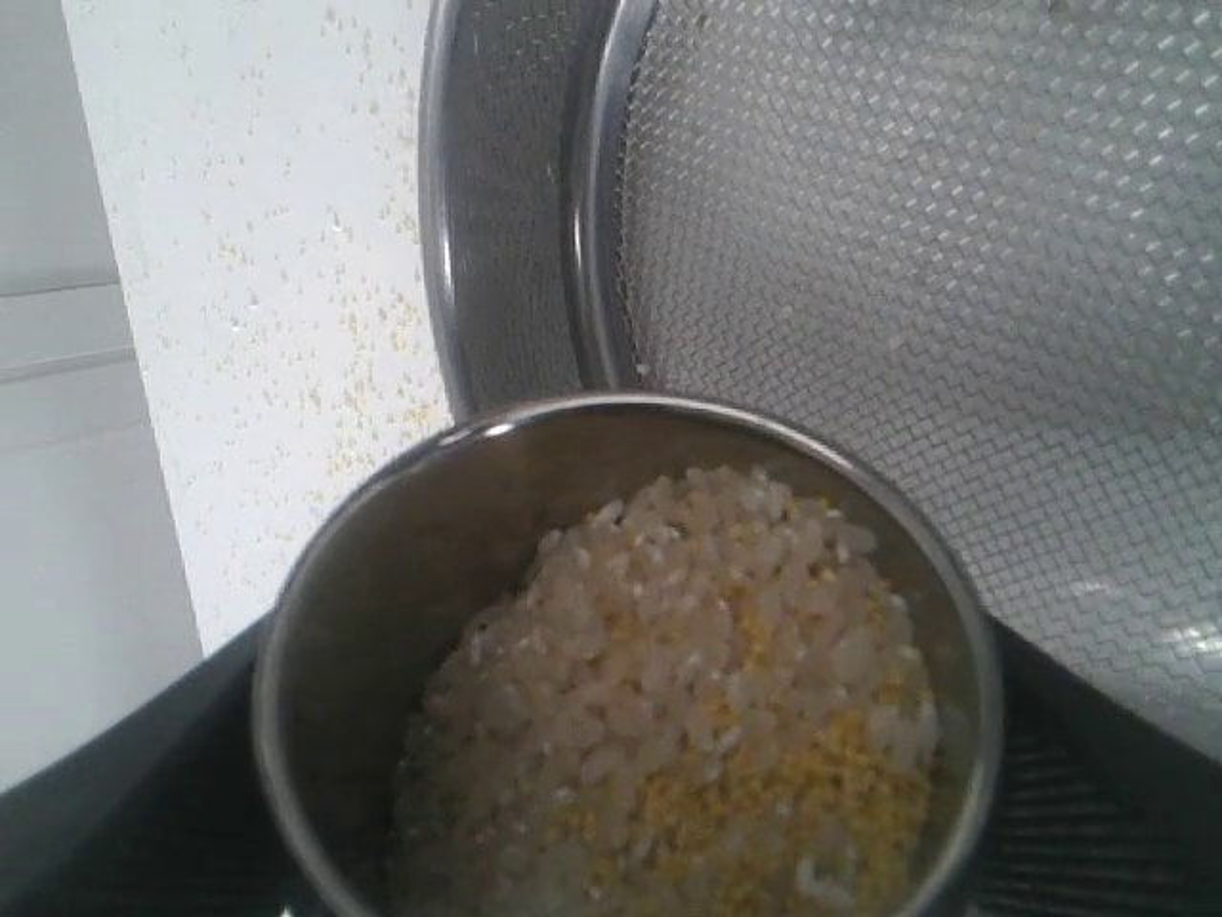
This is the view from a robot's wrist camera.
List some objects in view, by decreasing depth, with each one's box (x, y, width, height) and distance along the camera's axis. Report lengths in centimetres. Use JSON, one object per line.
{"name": "metal mesh sieve", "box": [571, 0, 651, 758], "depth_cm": 15.1}
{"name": "metal bowl", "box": [254, 394, 748, 523], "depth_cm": 10.2}

